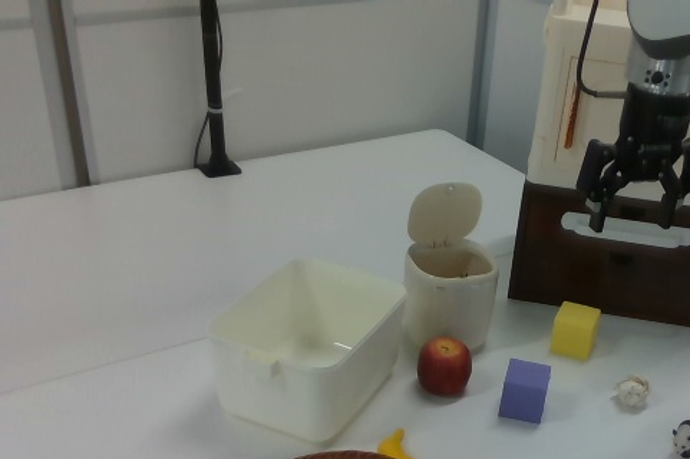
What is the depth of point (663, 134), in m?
0.935
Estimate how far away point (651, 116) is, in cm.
92.8
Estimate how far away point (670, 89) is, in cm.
90.4
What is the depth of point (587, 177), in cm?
98.3
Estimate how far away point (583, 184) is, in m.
0.986
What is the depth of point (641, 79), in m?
0.912
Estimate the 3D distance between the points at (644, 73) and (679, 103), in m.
0.049
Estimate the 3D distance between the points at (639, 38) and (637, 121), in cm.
15.2
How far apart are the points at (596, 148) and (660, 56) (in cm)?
17.6
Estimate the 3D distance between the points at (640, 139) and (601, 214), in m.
0.095
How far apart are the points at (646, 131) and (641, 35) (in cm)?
16.3
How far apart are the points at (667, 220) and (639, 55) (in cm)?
20.7
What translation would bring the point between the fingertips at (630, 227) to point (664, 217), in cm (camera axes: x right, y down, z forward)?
4.2, -1.3, 0.6
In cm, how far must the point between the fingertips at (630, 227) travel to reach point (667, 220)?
4.5
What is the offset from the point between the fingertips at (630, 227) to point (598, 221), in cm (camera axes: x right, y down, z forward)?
-4.2, -0.3, -2.8
